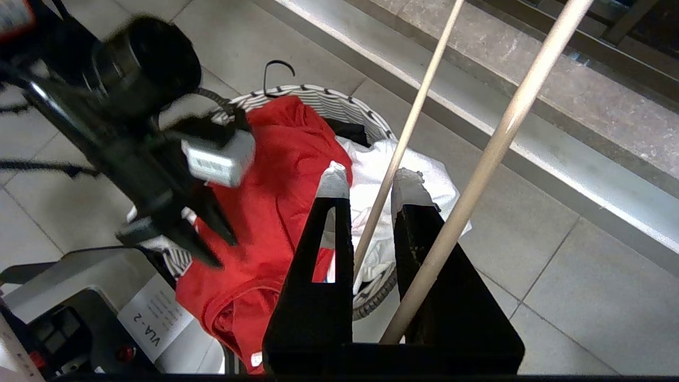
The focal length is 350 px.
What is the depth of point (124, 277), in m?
0.601
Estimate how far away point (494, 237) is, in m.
0.808
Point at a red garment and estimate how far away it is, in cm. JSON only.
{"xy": [229, 296], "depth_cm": 45.6}
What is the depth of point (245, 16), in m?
1.027
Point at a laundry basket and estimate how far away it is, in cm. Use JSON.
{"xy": [338, 106], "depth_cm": 55.5}
